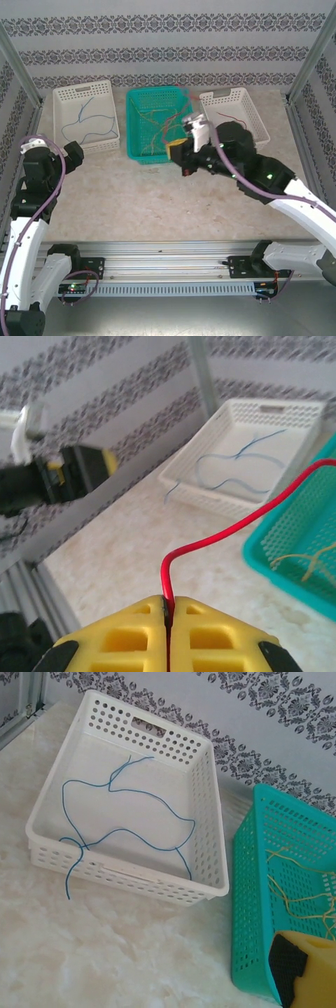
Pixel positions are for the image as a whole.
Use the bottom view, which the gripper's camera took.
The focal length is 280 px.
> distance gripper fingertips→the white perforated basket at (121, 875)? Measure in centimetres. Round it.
25 centimetres
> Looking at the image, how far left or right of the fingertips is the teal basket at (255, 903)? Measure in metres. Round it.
Right by 0.16 metres
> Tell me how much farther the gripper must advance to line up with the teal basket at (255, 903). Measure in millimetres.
218 millimetres
